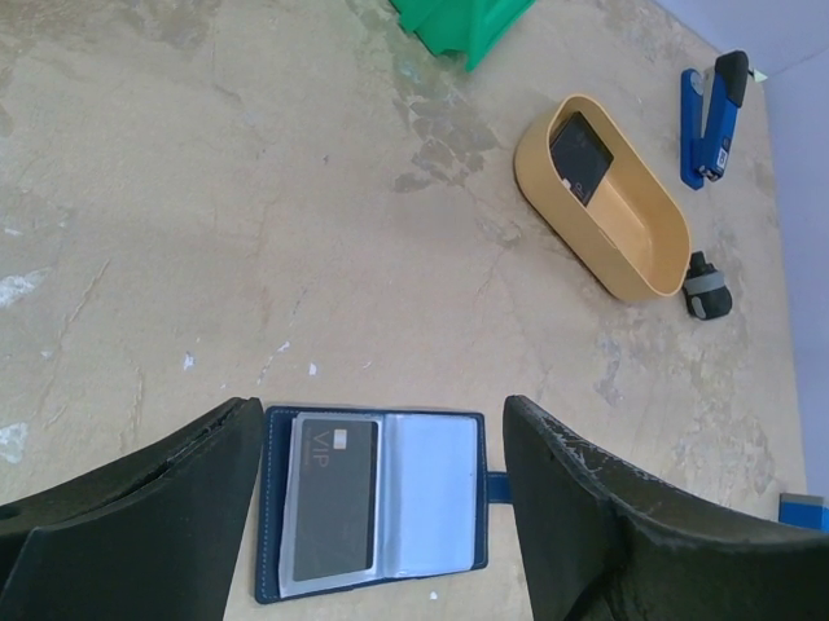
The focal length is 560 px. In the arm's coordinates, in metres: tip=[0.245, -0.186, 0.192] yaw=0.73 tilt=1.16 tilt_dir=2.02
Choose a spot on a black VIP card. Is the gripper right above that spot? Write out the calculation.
Black VIP card: pixel (338, 459)
Spot straight below the gripper: (209, 433)
Offset right in the picture ~ 0.071 m
Offset up in the picture ~ -0.014 m
Picture right, in the arm's axes = (cos(yaw), sin(yaw)) = (cos(0.73), sin(0.73)) = (0.745, 0.667)
Picture up, in the arm's axes = (-sin(yaw), cos(yaw)) = (-0.667, 0.745)
Move = offset right * picture right + offset up * picture up = 0.071 * (0.745, 0.667) + (-0.014) * (-0.667, 0.745) = (0.062, 0.037) m
New position = tip + move = (0.245, -0.186) + (0.062, 0.037) = (0.307, -0.149) m
Distance to move = sqrt(0.062**2 + 0.037**2) = 0.072 m
Lined up (within 0.02 m)? 0.072 >= 0.02, so no
